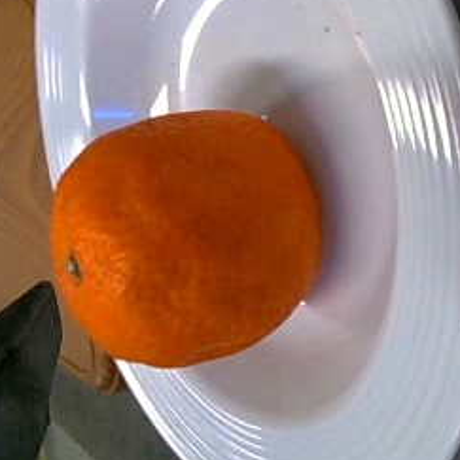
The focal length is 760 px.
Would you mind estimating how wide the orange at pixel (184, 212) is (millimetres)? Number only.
75
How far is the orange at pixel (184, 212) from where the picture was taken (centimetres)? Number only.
18.5
